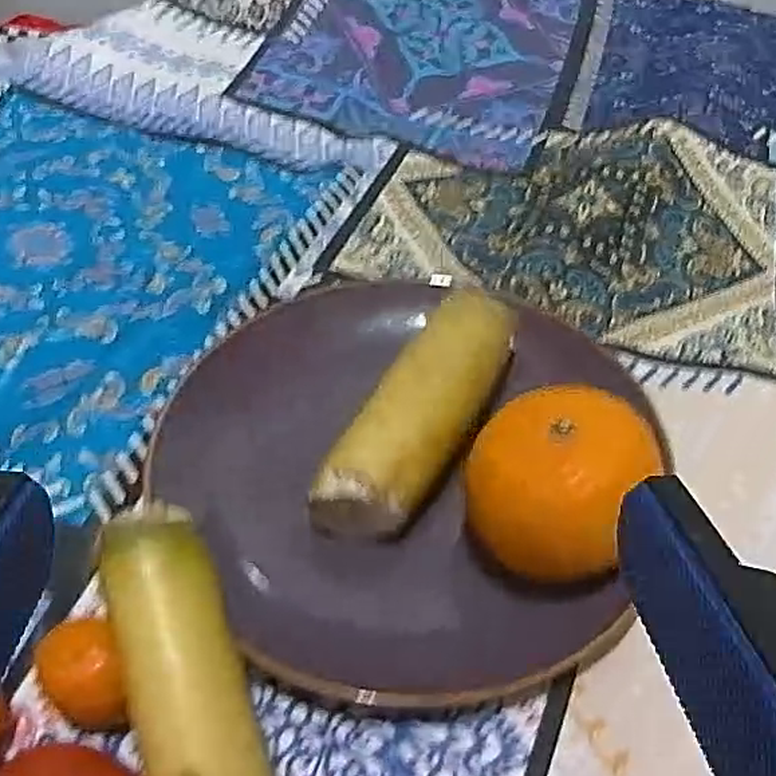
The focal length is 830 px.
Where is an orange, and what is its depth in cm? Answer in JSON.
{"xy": [552, 467], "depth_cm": 24.8}
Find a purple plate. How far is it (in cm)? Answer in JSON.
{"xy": [343, 618], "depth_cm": 26.0}
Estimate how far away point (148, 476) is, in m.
0.297
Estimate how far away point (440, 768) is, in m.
0.220
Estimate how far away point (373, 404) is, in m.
0.296
